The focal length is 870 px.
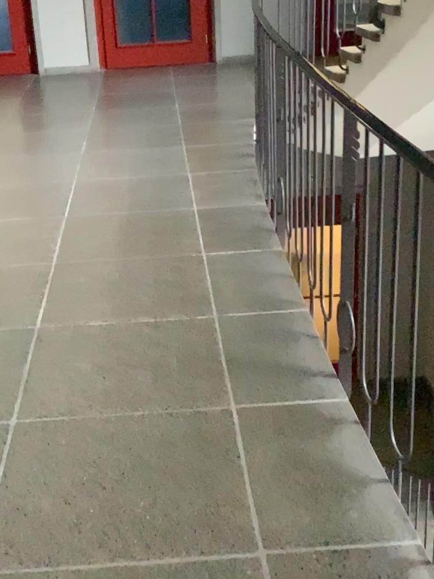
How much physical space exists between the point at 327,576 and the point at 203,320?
144cm

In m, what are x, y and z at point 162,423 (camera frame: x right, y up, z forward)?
(-0.17, -0.41, 2.70)

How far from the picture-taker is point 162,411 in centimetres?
276

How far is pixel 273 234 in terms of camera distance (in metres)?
4.11

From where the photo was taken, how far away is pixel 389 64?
4.69 meters

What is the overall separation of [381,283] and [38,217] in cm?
257

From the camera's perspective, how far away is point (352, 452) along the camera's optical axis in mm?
2533

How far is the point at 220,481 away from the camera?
7.94ft

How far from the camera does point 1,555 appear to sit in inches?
84.6

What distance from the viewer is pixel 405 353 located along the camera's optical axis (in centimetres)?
225

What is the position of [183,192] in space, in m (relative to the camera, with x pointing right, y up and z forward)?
(-0.19, 0.54, 4.84)

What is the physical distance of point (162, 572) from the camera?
2.09m

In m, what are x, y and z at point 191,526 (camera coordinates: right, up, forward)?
(-0.07, -0.60, 2.24)

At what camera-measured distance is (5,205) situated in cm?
473

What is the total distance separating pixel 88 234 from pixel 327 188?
5.39 ft
